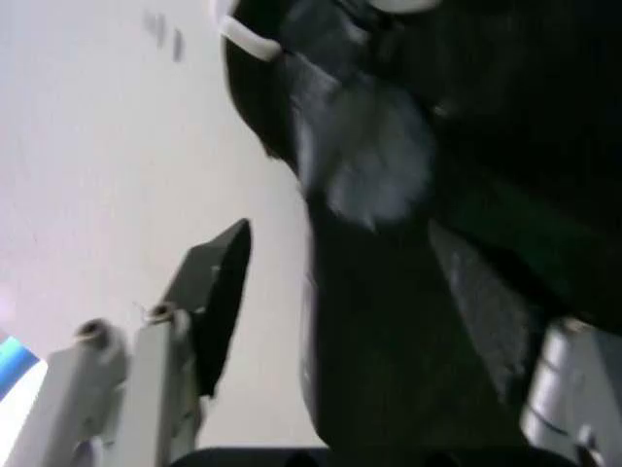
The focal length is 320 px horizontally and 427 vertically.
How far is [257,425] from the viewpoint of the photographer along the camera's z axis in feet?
1.362

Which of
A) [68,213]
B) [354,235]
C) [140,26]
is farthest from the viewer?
[68,213]

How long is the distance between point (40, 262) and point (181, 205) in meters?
0.322

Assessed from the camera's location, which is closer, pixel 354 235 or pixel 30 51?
pixel 354 235

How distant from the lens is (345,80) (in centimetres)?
13.1

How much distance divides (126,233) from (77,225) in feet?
0.268

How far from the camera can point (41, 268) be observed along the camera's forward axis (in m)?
0.447

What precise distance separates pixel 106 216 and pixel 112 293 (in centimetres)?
11.2

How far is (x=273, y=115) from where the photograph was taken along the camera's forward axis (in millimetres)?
152

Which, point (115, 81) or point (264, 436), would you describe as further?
point (264, 436)

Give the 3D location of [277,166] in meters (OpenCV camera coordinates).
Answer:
(-0.020, -0.035, 0.213)

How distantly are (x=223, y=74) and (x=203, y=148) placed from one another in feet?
0.164

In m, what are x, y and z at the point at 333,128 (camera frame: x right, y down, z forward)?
(0.012, -0.036, 0.140)

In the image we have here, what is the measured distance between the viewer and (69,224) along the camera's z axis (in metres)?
0.360

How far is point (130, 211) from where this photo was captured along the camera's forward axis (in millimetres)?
303

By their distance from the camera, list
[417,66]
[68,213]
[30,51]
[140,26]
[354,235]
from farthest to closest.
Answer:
[68,213] → [30,51] → [140,26] → [354,235] → [417,66]

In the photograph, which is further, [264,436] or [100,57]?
[264,436]

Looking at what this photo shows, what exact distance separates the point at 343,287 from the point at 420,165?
68 mm

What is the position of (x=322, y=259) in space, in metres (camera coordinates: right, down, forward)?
(0.008, 0.009, 0.173)

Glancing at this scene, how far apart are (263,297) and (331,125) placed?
0.559 feet

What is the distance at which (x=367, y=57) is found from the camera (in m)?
0.126

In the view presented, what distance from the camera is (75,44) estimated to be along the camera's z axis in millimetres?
231

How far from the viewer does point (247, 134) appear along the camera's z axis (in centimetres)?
21.0
